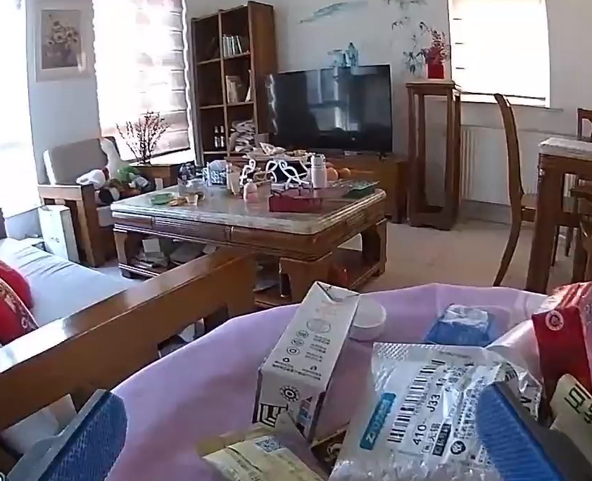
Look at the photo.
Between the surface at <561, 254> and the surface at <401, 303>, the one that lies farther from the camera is the surface at <561, 254>.
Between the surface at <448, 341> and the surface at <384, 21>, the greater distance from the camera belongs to the surface at <384, 21>.
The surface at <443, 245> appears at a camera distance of 272 centimeters.
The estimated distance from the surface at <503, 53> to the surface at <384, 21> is 105 centimeters.
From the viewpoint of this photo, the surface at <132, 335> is 80 centimeters away.
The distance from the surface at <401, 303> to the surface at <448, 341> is 9 centimeters.
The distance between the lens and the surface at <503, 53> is 295 centimeters.
